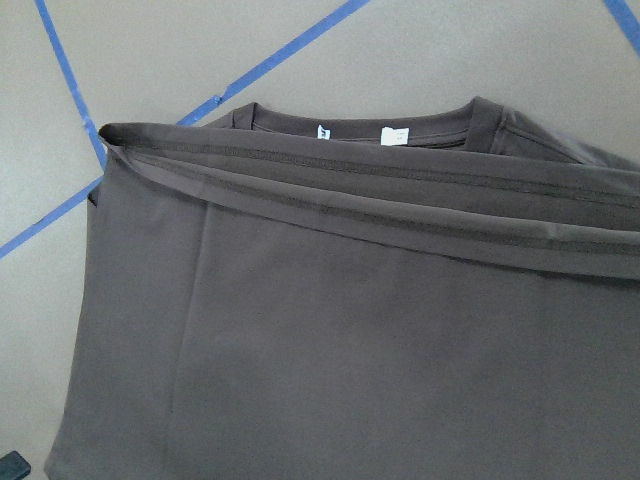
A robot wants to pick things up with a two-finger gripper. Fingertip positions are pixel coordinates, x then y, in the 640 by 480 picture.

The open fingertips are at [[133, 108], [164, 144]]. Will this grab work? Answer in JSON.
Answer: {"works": false, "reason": "slips"}

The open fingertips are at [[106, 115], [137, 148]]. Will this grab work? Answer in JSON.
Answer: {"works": true}

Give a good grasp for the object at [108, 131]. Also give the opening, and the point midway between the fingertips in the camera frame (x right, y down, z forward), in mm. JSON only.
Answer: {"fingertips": [[112, 167], [133, 107]], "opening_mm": 55, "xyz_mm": [-175, -89, 408]}

